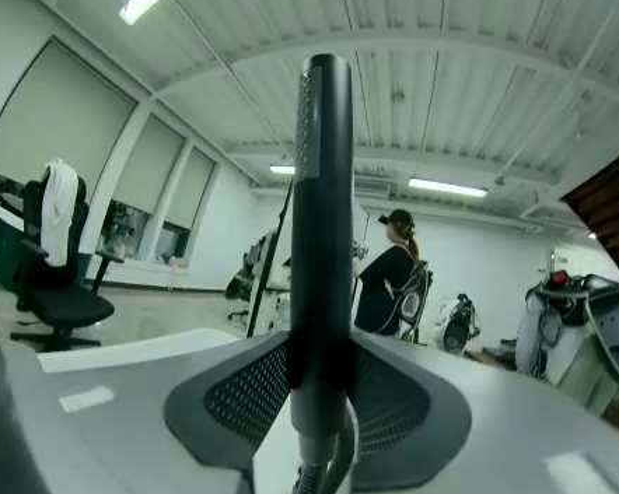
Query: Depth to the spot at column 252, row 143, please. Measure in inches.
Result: 139.3 inches
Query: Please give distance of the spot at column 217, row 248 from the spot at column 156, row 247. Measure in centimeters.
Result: 122.0 centimeters
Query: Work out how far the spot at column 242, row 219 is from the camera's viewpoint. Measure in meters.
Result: 4.731 meters
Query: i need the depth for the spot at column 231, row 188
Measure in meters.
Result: 4.281 meters
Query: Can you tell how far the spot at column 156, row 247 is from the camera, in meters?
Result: 3.309 meters
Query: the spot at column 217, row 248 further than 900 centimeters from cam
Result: no
